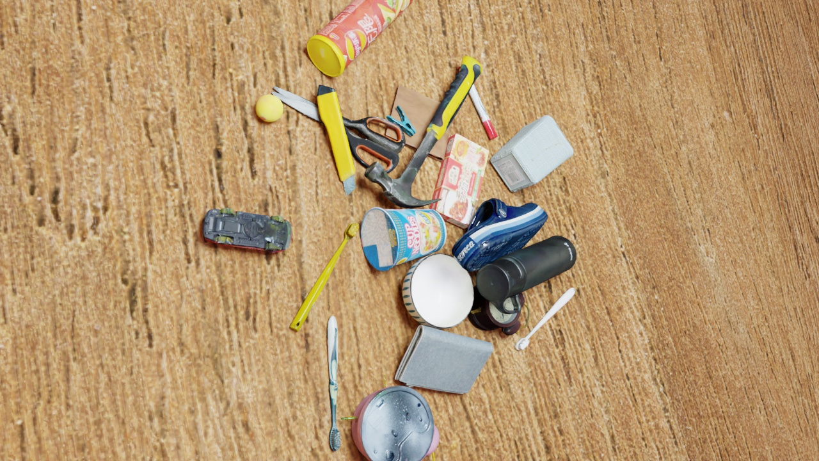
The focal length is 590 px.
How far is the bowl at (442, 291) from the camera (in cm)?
93.0
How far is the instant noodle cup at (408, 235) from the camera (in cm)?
91.8
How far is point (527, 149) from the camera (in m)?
1.02
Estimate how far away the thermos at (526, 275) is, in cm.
98.1
